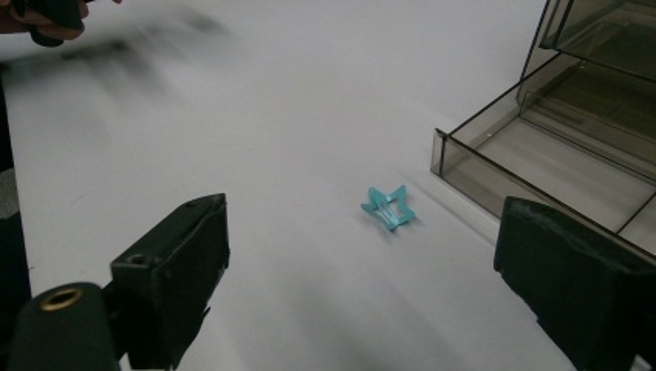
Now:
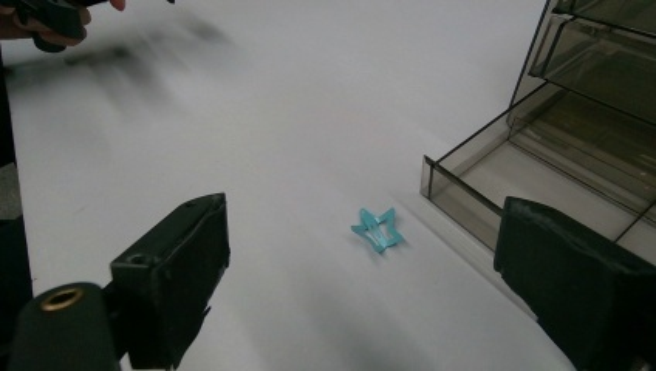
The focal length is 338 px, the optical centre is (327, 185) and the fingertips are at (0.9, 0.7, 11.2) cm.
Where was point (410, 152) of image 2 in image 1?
[418, 131]
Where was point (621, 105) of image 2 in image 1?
[640, 73]
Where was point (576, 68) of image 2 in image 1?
[588, 40]
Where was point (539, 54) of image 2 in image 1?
[550, 26]
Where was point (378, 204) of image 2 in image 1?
[387, 182]
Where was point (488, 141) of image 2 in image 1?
[497, 118]
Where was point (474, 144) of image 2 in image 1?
[483, 120]
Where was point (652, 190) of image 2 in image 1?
out of view
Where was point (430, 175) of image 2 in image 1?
[442, 151]
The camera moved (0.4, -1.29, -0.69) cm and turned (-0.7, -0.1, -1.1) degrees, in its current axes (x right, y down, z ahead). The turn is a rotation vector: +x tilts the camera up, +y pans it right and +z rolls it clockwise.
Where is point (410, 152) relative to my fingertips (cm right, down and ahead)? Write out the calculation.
Match in image 1: (418, 131)
Lens distortion: small
With the camera's turn undone = (418, 131) rotated by (0.7, 0.1, 1.1) degrees = (420, 128)
Parallax in y = 128 - 152 = -24 px
Pixels from centre = 128 - 185 = -57 px
Depth = (focal length * move down - pixels from centre * move ahead) / parallax = (338 * (-1.29) - (-57) * (-0.69)) / (-24) = (-436.02 - 39.33) / (-24) = -475.35 / (-24) = 19.8 cm
Right of the camera = (x - centre x) * depth / focal length = (410 - 327) * 19.8 / 338 = 4.9 cm
Down from the camera = (y - centre y) * depth / focal length = (152 - 185) * 19.8 / 338 = -1.9 cm
From the fingertips = (right, down, depth) - fingertips = (4.9, -1.9, 19.8) - (0.9, 0.7, 11.2) = (4.0, -2.6, 8.6) cm
If I closed now, would that point be between the fingertips? no
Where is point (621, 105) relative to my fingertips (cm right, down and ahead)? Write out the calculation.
Match in image 1: (640, 73)
Lens distortion: small
With the camera's turn undone = (640, 73) rotated by (0.7, 0.1, 1.1) degrees = (645, 74)
Parallax in y = 74 - 105 = -31 px
Pixels from centre = 74 - 185 = -111 px
Depth = (focal length * move down - pixels from centre * move ahead) / parallax = (338 * (-1.29) - (-111) * (-0.69)) / (-31) = (-436.02 - 76.59) / (-31) = -512.61 / (-31) = 16.5 cm
Right of the camera = (x - centre x) * depth / focal length = (621 - 327) * 16.5 / 338 = 14.4 cm
Down from the camera = (y - centre y) * depth / focal length = (105 - 185) * 16.5 / 338 = -3.9 cm
From the fingertips = (right, down, depth) - fingertips = (14.4, -3.9, 16.5) - (0.9, 0.7, 11.2) = (13.5, -4.6, 5.3) cm
If I closed now, would that point be between the fingertips? no
